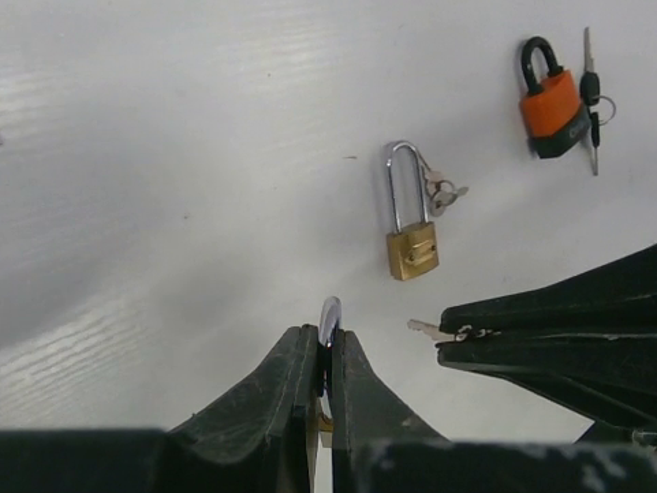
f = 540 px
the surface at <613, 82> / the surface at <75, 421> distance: 43.3 cm.
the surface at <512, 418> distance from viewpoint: 39.3 cm.
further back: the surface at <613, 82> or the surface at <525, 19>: The surface at <613, 82>.
